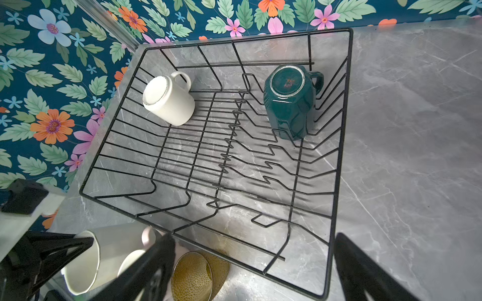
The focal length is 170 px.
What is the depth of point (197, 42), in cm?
55.8
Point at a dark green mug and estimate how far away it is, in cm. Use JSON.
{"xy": [292, 91], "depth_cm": 22.1}
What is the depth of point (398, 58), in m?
0.32
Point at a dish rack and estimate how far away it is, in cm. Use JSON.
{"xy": [240, 190], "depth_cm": 33.4}
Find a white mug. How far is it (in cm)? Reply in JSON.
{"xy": [168, 100], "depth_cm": 35.2}
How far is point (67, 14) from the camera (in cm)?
52.2
